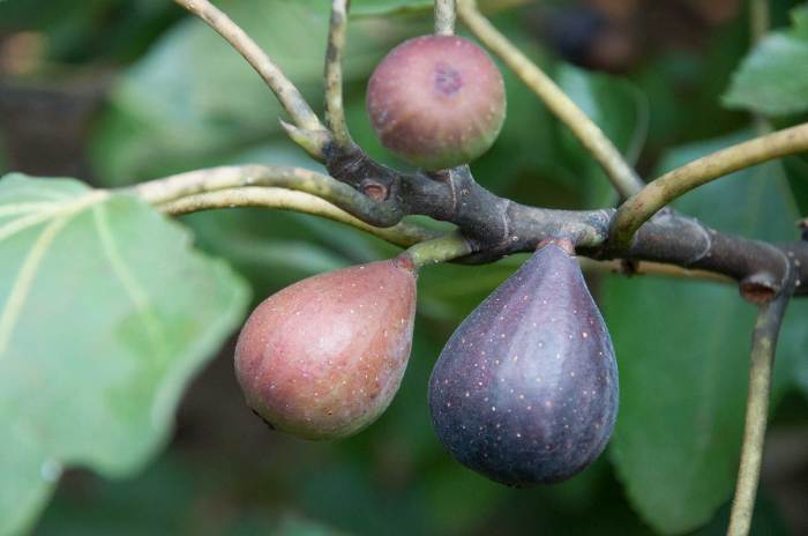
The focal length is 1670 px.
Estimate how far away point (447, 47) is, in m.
0.368
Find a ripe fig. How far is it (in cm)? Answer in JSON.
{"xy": [529, 378], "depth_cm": 36.6}
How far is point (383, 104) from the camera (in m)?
0.366
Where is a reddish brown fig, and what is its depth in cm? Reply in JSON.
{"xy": [330, 350], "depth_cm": 37.2}
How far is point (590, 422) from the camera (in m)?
0.373
